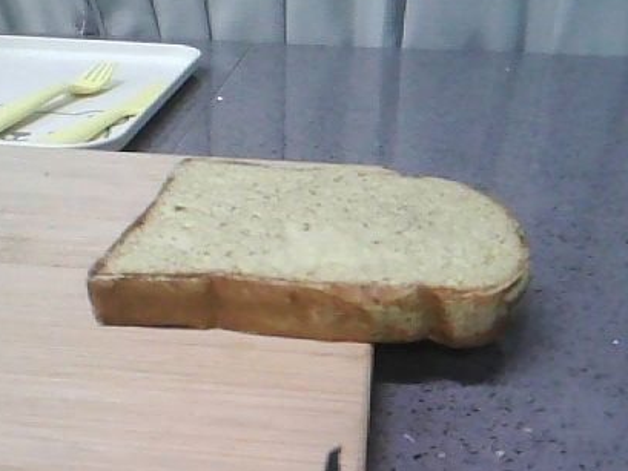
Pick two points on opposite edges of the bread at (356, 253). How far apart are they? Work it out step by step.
Real size ~ 14.2 cm
Opposite edges: (122, 236), (529, 267)
Size in pixels = sqrt((529 - 122)**2 + (267 - 236)**2) = 408 px
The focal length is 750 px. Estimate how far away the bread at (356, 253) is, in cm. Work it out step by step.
Distance = focal length * real size / size in pixels = 750 * 14.2 / 408 = 26.1 cm
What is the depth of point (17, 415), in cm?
20.9
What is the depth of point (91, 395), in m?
0.217
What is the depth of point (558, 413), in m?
0.241
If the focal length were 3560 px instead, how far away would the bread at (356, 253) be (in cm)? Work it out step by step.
Distance = focal length * real size / size in pixels = 3560 * 14.2 / 408 = 123.9 cm
